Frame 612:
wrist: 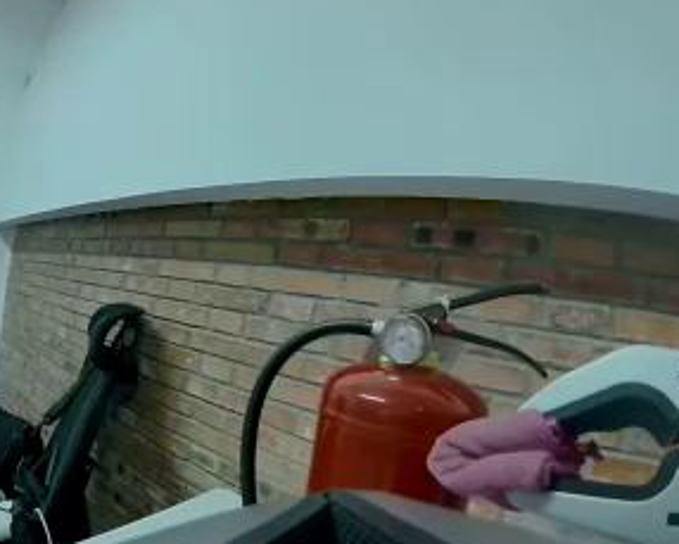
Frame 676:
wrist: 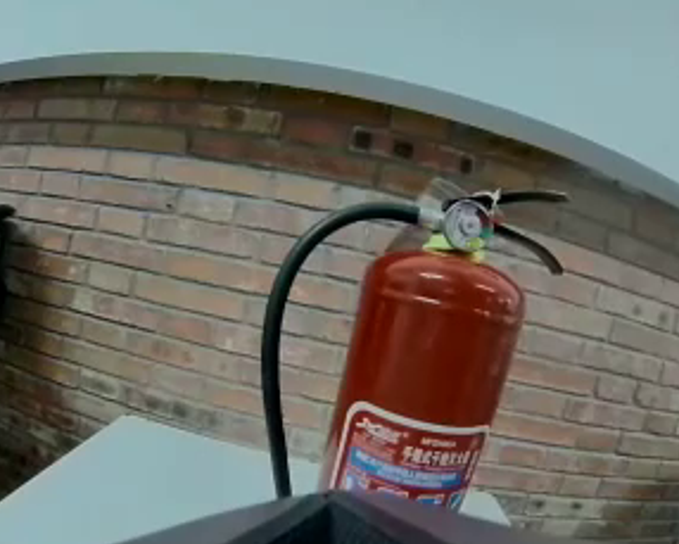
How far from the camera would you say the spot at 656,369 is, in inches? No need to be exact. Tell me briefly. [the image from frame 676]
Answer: Roughly 26 in.
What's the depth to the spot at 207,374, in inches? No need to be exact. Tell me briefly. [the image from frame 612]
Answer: Maybe 33 in.
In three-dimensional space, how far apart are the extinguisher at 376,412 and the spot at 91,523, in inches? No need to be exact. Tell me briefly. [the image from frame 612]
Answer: Somewhere around 58 in.
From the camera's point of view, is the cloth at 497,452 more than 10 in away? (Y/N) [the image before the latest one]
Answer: N
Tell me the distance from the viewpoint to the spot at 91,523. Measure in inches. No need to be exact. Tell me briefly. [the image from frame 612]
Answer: 38 in.
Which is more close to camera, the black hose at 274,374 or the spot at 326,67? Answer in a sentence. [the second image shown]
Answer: The black hose at 274,374 is the nearer one.
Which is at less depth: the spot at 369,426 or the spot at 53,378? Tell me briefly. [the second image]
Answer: The spot at 369,426, it seems.
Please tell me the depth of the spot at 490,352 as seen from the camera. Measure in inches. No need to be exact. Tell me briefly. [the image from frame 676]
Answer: 9 in from the camera.
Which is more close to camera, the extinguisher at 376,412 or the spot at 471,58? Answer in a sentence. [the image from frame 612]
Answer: The extinguisher at 376,412 is nearer.
